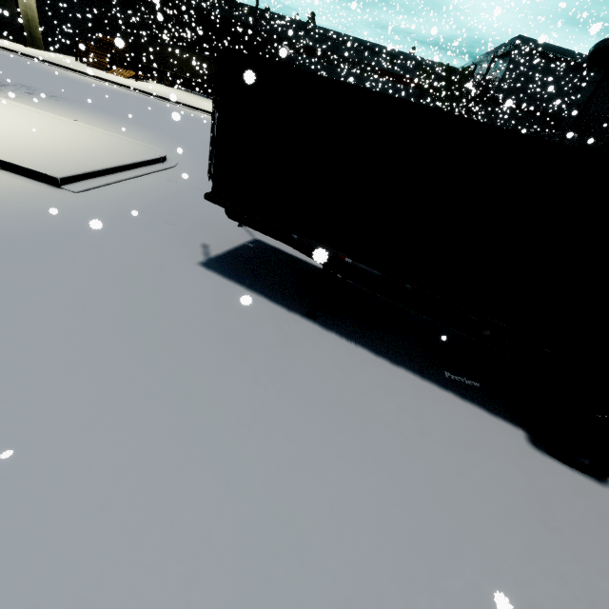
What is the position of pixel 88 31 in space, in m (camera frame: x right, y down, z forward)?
(-24.33, -30.64, 34.22)

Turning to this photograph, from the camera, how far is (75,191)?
7512 millimetres

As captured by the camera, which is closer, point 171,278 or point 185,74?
point 171,278

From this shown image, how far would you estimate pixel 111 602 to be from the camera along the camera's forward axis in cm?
227

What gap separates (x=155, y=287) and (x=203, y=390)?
7.87 feet

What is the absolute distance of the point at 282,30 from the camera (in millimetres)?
43312

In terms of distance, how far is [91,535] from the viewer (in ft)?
8.30

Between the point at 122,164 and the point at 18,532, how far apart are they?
31.8 feet

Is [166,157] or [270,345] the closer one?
[270,345]

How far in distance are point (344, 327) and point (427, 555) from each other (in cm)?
347

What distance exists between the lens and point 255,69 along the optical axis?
171 inches

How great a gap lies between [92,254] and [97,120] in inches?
498

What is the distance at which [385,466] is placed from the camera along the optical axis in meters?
3.70

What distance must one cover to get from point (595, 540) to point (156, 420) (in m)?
5.32

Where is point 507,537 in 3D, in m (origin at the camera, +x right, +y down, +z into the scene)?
(2.25, 2.58, 3.38)

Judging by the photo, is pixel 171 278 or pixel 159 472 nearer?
pixel 159 472

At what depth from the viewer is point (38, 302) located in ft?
14.5

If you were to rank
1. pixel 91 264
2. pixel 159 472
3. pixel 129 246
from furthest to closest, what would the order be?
pixel 129 246
pixel 91 264
pixel 159 472

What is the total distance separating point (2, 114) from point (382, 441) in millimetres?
15333

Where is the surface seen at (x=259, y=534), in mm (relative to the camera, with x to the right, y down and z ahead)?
(-421, 2142, 2838)

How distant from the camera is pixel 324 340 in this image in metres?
5.36

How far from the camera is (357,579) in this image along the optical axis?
8.99 feet

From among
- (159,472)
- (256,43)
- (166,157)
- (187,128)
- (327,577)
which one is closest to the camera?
(327,577)
